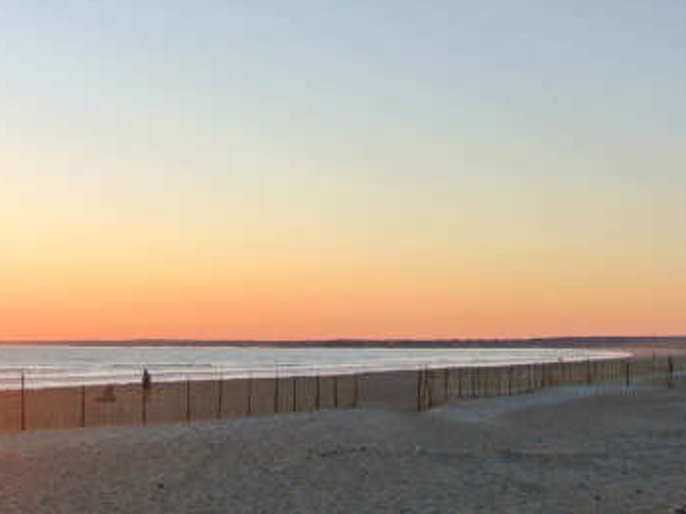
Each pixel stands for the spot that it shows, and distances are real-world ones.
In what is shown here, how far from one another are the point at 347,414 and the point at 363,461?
15.1 metres

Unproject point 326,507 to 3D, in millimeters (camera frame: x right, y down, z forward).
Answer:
(-271, 4044, 19287)

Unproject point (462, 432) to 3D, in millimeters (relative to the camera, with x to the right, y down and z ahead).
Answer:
(3382, 5020, 34428)

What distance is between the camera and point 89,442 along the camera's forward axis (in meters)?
30.0

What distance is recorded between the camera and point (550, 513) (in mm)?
18364

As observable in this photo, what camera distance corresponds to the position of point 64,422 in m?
43.1

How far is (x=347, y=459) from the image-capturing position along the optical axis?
25.9m

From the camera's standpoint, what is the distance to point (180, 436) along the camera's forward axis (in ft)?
104

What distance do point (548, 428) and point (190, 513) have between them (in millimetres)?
21303

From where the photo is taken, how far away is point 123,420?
4411 cm

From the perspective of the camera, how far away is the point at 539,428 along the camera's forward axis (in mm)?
37915

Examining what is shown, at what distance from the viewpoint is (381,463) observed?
2521cm

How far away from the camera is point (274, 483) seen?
22.3 meters

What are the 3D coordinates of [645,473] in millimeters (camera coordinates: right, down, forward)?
(5940, 4290, 23942)
